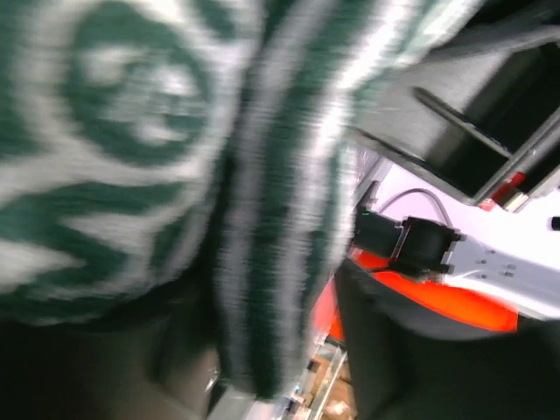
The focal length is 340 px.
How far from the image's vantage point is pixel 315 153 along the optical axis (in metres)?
0.093

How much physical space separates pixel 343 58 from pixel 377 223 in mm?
438

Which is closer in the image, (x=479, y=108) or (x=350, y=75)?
(x=350, y=75)

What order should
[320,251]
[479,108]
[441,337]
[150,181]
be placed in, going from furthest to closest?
1. [479,108]
2. [320,251]
3. [150,181]
4. [441,337]

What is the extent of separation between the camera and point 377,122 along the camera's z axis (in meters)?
0.121

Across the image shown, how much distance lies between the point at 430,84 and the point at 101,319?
0.120 m

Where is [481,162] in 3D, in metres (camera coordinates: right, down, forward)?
(0.079, -0.020, 0.134)

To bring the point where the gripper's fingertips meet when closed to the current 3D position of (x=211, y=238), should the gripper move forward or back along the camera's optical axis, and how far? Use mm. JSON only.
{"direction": "back", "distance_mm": 49}

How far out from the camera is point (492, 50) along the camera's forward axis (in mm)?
107

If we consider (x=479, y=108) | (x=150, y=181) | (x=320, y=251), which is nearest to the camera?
(x=150, y=181)

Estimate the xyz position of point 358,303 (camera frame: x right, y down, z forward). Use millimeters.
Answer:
(23, 27, 102)

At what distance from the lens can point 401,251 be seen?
0.480 m

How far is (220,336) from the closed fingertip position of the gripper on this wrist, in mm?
52

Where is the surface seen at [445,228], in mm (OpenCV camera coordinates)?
(225, 21, 465)

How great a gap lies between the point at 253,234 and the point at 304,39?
53 mm

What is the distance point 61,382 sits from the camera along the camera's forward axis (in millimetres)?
46

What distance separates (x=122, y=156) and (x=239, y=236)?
3.8 centimetres

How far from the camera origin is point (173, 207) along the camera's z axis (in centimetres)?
8.1

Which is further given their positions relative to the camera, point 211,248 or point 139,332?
point 211,248

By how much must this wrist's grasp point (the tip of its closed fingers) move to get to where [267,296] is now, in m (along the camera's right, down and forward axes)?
(-0.002, 0.004, -0.054)

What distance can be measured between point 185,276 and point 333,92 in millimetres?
67

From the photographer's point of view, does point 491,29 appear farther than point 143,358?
Yes

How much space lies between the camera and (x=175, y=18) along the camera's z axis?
6.7 cm

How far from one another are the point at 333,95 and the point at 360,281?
5.4cm

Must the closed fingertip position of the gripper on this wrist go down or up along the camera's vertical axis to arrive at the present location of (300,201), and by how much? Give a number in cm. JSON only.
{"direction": "up", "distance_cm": 2.2}

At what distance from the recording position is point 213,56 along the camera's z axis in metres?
0.077

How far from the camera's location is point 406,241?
0.481 m
